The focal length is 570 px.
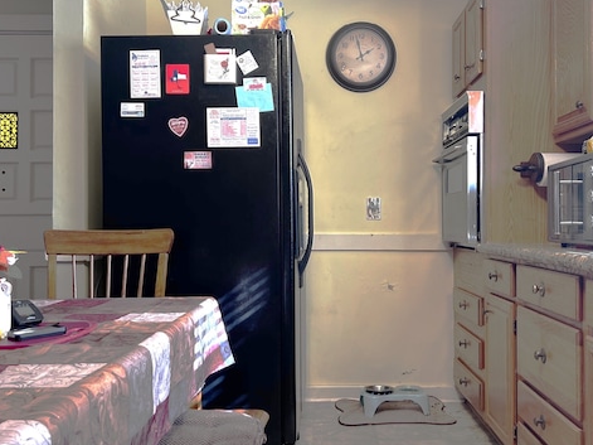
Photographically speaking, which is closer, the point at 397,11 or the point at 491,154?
the point at 491,154

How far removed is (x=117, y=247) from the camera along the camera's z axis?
6.16 feet

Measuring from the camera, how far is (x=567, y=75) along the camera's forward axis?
232cm

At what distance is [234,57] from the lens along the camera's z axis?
230 centimetres

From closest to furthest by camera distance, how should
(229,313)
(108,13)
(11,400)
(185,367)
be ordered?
(11,400), (185,367), (229,313), (108,13)

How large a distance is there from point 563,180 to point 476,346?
3.18 feet

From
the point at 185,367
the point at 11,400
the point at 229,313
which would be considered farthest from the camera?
the point at 229,313

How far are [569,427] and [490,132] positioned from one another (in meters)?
1.38

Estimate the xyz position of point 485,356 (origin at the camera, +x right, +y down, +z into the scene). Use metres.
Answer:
(0.84, 0.59, 2.52)

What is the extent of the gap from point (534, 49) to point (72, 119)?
6.79 feet

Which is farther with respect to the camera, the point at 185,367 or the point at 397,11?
the point at 397,11

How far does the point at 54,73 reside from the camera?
98.8 inches

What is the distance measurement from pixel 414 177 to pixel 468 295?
773 mm

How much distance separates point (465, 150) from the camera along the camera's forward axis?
2.65 meters

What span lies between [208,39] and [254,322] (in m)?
1.14

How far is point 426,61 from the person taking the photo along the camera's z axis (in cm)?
324

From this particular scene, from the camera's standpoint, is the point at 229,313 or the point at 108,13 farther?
the point at 108,13

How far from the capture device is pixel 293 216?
7.60 feet

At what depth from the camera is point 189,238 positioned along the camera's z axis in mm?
2299

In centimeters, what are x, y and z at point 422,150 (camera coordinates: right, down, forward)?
(72, -41, 325)

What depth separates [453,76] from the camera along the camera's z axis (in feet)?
10.5

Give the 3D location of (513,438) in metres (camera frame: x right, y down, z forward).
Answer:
(0.82, 0.81, 2.13)

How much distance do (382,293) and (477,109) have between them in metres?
1.19
